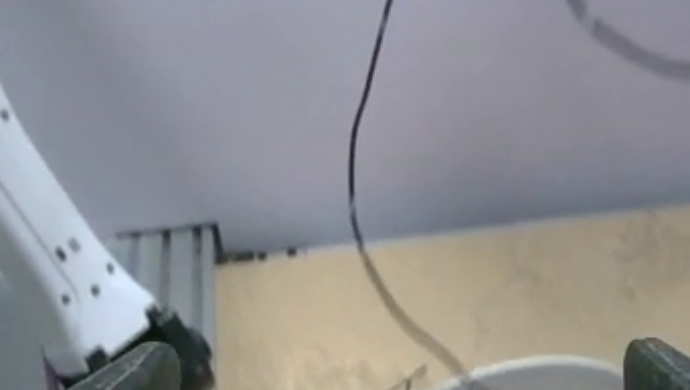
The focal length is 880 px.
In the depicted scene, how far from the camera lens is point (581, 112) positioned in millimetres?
860

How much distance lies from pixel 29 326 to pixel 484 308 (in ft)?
1.316

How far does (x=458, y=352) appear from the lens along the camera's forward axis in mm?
735

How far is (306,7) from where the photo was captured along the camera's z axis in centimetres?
76.9

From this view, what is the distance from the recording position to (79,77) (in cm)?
78.4

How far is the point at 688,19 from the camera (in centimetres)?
81.3

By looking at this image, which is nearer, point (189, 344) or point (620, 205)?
point (189, 344)

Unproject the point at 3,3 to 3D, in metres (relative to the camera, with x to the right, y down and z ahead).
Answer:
(-0.272, -0.153, 0.738)

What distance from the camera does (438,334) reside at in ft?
2.477

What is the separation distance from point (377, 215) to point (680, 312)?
0.315 m

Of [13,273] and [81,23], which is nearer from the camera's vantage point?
[13,273]

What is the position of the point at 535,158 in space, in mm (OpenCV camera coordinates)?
(194, -36, 887)

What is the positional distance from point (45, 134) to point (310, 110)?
238 mm

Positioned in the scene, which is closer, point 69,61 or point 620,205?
point 69,61

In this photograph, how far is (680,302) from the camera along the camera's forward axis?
0.766m

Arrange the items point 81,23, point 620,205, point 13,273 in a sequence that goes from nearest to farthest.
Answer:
1. point 13,273
2. point 81,23
3. point 620,205

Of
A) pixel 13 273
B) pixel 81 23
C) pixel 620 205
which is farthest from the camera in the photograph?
pixel 620 205

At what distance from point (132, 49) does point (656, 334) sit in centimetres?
51.2

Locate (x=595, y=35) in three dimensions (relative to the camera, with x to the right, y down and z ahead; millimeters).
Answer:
(234, -148, 815)

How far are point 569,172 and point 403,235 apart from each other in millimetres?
184

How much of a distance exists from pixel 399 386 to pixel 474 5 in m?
0.340

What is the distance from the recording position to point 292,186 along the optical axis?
0.875 meters

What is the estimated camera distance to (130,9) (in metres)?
0.753
